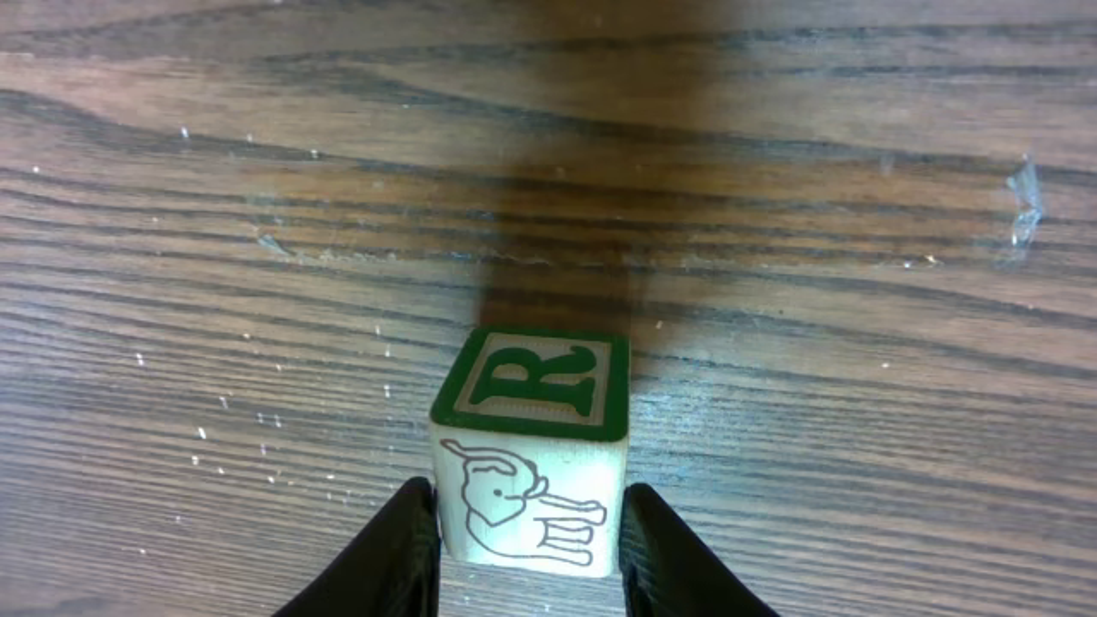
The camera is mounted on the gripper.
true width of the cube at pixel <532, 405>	0.03 meters
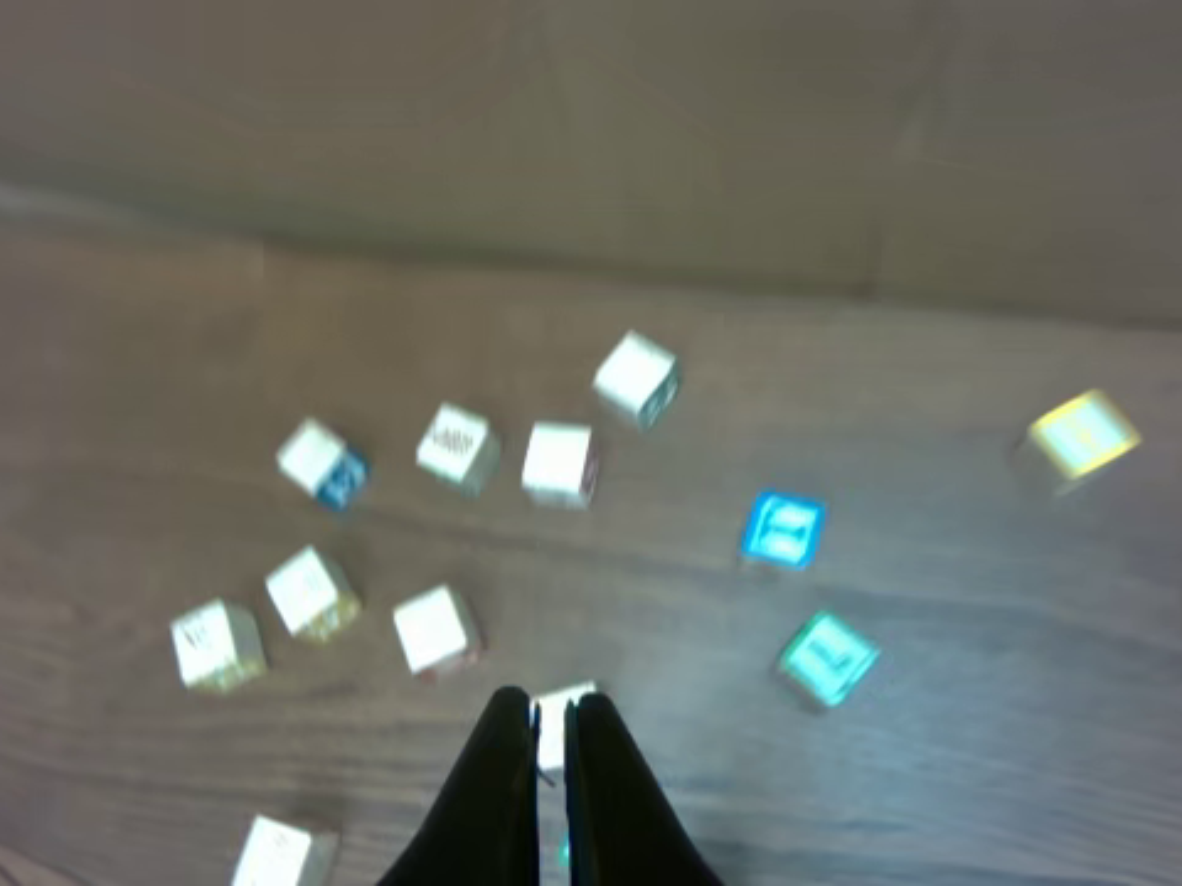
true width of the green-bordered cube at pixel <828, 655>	0.03 meters
